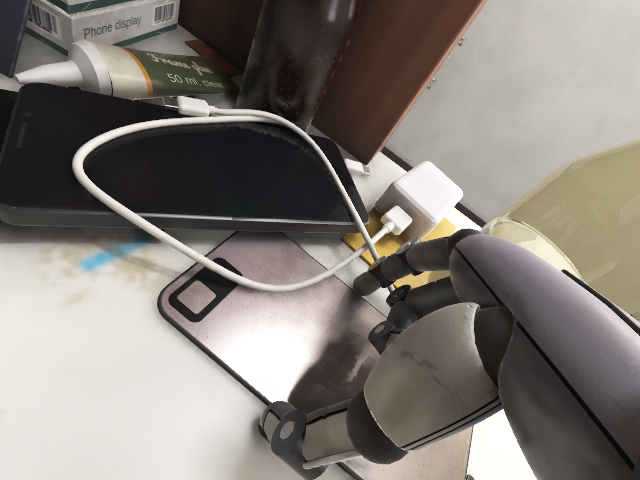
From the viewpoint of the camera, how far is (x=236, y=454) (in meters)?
0.12

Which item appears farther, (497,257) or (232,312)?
(232,312)

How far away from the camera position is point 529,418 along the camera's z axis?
0.186 feet

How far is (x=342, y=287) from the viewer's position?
0.17 m

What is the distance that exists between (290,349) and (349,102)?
0.18m

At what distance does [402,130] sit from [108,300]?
68.68 inches

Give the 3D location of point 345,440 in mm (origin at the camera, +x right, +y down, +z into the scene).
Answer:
(7, 55, 89)

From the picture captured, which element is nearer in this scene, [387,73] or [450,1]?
[450,1]

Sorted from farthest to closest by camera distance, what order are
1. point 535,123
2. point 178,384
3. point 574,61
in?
1. point 535,123
2. point 574,61
3. point 178,384

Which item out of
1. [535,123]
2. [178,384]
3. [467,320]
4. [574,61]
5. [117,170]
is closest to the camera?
[467,320]

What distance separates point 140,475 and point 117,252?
8.3 centimetres

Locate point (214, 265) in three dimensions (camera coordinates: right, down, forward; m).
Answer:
(-0.045, 0.011, 0.140)

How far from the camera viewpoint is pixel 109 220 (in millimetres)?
129

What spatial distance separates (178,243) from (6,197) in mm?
57

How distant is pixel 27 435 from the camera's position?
0.316 ft

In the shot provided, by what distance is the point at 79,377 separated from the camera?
0.11 metres

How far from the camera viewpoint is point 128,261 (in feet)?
0.45

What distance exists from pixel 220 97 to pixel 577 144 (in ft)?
5.48

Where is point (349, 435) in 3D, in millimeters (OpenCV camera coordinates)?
(8, 52, 88)

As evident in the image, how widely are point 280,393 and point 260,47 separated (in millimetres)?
184

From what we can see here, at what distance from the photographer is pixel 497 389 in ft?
0.23

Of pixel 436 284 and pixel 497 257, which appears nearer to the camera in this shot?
pixel 497 257

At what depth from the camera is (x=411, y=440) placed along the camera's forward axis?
0.08 metres
